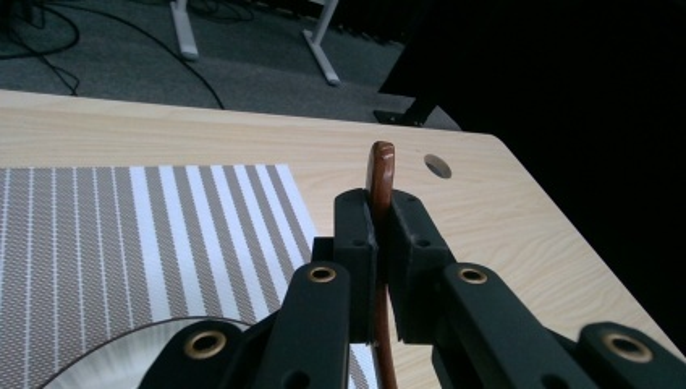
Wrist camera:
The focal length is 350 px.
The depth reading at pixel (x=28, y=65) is 117.2 cm.
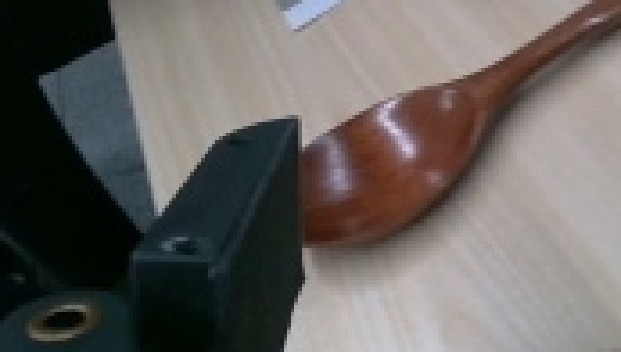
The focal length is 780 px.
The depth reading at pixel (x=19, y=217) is 50.6 cm.
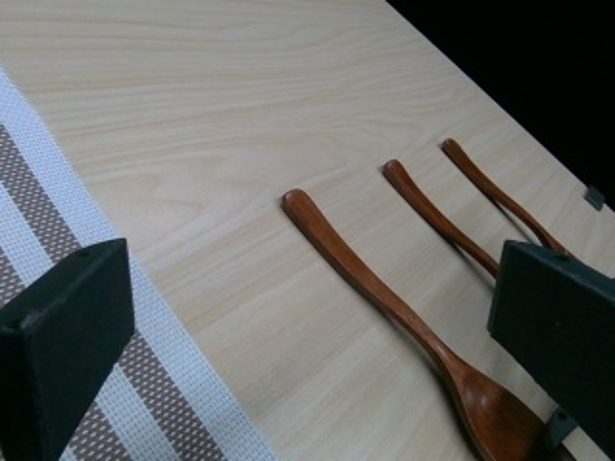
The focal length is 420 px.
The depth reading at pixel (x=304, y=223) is 20.7 cm.
